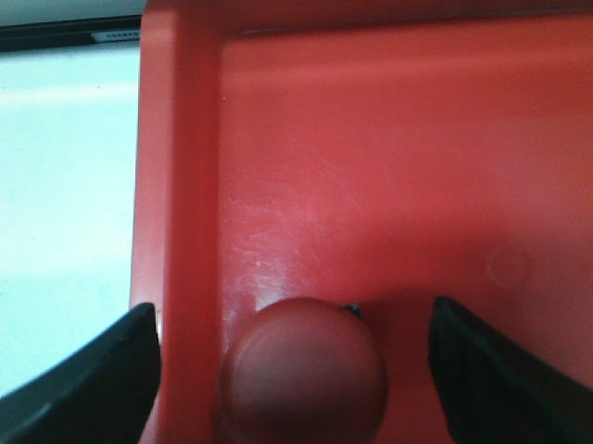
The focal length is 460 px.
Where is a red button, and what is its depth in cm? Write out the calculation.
Position in the image: (304, 369)
Endpoints: (222, 371), (385, 371)
Size in the image = 385 - 222 = 163 px
Real size ≈ 3.7 cm
Depth = focal length · real size / size in the image = 460 · 3.7 / 163 = 10.4 cm
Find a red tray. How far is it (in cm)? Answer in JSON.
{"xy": [388, 166], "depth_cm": 18.9}
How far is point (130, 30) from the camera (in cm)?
21.3
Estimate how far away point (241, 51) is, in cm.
20.2
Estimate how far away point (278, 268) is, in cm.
18.3
